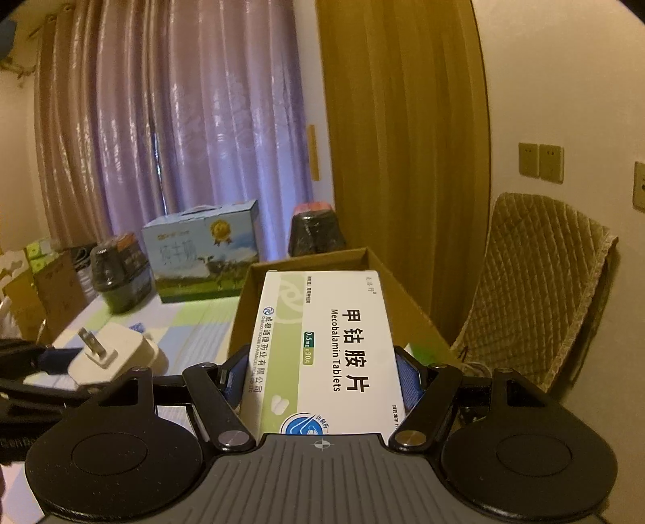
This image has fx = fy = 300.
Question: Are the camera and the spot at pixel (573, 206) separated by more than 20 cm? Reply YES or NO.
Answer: YES

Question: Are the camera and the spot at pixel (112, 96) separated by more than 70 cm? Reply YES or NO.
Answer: YES

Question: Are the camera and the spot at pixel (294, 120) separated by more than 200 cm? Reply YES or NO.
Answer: NO

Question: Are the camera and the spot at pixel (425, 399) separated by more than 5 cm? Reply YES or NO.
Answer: YES

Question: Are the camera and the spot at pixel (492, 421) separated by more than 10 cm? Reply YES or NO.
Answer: NO

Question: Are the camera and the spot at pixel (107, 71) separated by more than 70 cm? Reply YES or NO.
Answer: YES

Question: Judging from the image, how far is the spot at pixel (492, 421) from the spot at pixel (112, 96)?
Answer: roughly 202.2 cm

